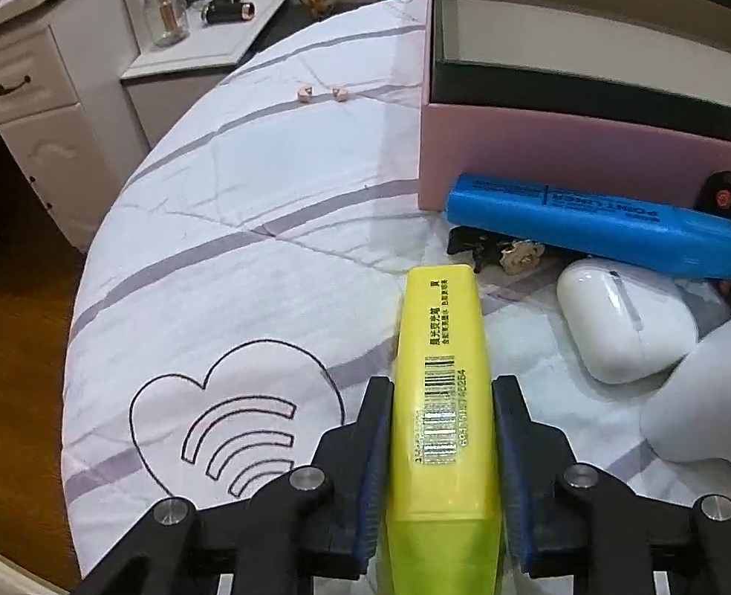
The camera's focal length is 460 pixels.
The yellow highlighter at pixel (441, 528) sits 9 centimetres from the camera.
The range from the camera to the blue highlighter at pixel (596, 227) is 13 centimetres.
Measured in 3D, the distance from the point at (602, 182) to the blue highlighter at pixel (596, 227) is 3 centimetres.
